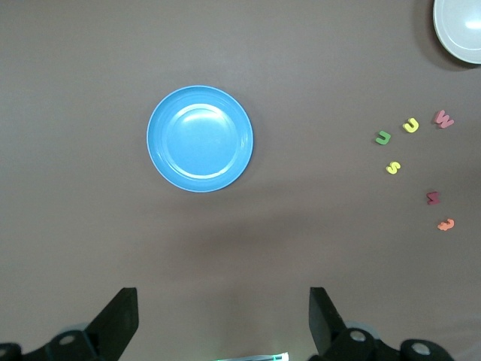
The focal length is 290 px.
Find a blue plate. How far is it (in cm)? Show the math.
Position in the image: (199, 129)
Endpoints: (199, 86), (199, 192)
Span in the image = 192 - 86 = 106 px
Actual span ~ 19.8 cm
Distance from the camera = focal length * actual span / span in the image = 290 * 19.8 / 106 = 54.2 cm
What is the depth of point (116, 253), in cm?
61.1
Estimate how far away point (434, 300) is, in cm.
64.7
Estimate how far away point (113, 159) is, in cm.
57.1
